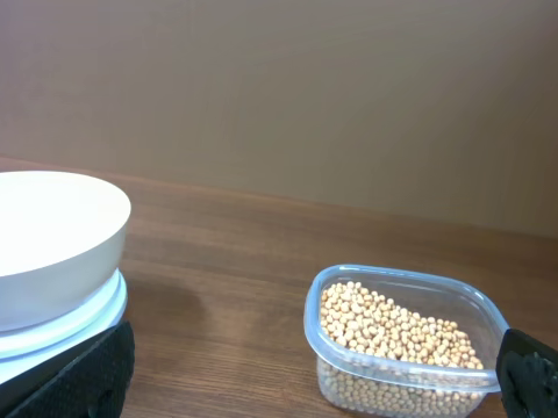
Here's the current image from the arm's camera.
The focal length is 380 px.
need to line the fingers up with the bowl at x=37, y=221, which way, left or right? Left.
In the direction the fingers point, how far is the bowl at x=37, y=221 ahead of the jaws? 0.244 metres.
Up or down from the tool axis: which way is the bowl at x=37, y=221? Down.
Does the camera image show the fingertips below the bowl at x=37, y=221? Yes.
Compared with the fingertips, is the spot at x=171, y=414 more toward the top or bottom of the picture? Bottom.
